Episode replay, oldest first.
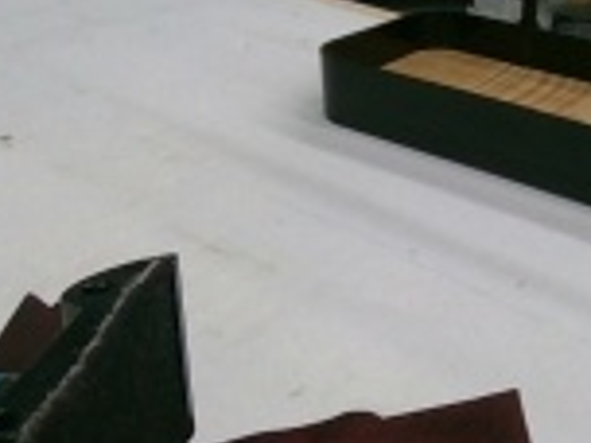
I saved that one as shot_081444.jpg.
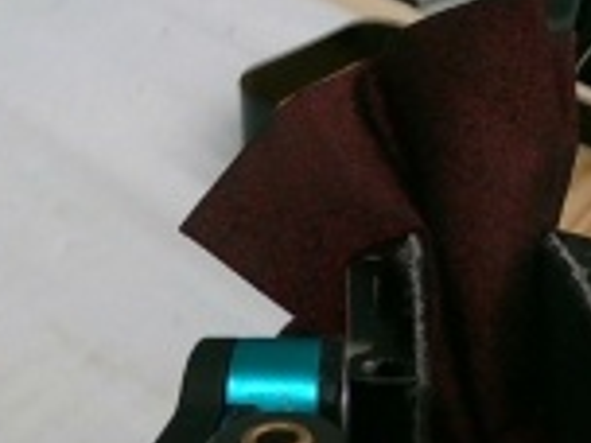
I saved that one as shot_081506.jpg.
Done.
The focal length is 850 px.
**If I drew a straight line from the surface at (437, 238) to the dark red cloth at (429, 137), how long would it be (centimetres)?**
It comes to 1.3 cm.

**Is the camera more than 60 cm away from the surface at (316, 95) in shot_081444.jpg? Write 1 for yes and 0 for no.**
0

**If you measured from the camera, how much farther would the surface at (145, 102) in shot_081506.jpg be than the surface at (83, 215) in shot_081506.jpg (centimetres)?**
Around 6.5 cm deeper.

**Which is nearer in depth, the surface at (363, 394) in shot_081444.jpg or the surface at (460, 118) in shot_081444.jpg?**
The nearer one is the surface at (363, 394) in shot_081444.jpg.

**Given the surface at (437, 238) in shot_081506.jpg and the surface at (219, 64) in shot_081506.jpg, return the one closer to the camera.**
Pretty sure it's the surface at (437, 238) in shot_081506.jpg.

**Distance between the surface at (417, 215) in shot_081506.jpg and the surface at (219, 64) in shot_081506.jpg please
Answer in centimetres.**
I get 31.2 cm.

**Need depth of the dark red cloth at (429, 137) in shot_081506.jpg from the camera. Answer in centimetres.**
About 10.6 cm from the camera.

